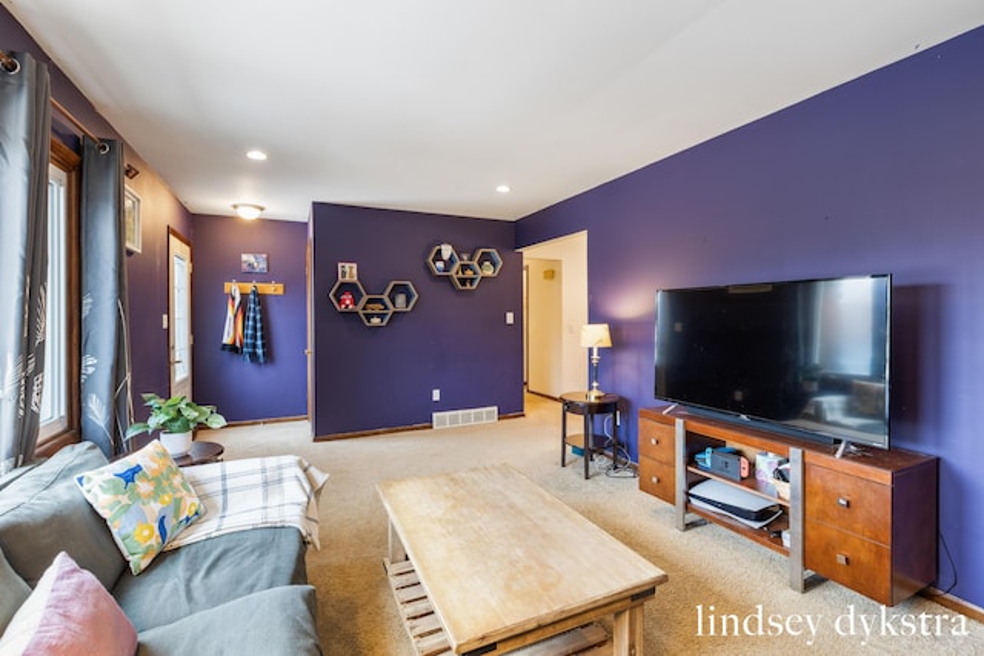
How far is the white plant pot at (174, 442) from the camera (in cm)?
233.2
